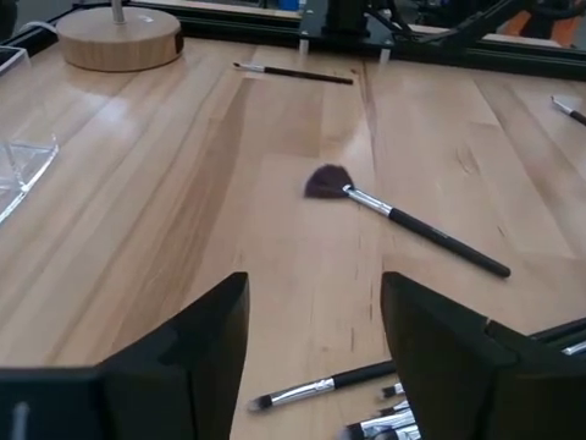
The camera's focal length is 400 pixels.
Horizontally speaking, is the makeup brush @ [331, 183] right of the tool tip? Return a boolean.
true
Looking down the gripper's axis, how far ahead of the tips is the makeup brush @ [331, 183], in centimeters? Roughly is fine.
20
